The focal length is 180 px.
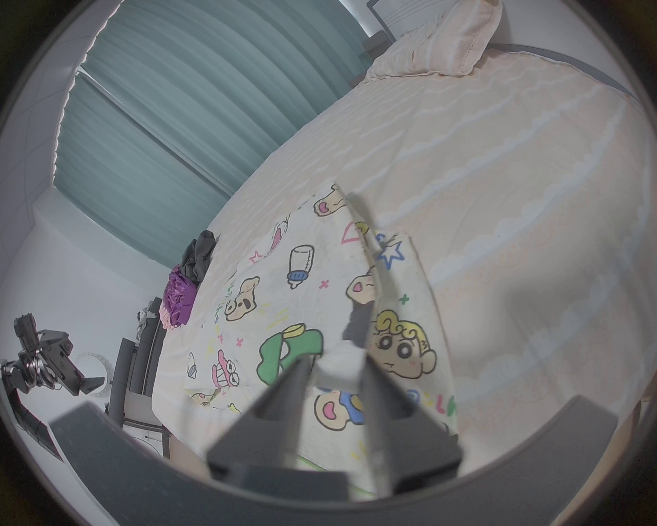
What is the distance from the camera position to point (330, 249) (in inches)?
5.37

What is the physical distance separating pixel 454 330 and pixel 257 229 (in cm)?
40.0

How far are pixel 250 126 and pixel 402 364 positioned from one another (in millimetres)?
1667

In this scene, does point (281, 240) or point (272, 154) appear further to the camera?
point (272, 154)

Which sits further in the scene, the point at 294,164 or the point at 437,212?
the point at 294,164

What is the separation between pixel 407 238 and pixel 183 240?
2395 millimetres

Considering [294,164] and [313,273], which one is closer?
[313,273]

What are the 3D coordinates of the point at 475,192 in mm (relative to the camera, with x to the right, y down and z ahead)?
(127, -61, 118)

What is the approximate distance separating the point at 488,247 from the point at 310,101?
1.579 meters

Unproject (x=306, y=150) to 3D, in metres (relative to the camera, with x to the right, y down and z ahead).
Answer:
(-0.066, -0.358, 0.505)

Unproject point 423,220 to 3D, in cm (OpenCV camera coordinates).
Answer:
(8.4, -3.8, 14.1)

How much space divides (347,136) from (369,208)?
278 millimetres

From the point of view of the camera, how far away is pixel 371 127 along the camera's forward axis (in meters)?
0.302

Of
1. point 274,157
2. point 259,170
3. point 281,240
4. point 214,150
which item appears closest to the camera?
point 281,240

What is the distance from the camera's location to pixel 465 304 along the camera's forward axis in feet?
0.307

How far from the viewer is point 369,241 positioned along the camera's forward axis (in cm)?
14.3

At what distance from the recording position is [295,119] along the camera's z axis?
114.3 centimetres

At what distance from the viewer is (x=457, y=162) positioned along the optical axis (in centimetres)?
14.2

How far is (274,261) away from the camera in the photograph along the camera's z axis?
0.148 metres

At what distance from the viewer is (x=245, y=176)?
1.415 metres

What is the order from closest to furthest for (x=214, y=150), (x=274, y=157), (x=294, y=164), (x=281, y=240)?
(x=281, y=240), (x=294, y=164), (x=274, y=157), (x=214, y=150)

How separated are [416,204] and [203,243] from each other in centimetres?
75.9

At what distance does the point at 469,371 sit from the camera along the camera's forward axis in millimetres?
73
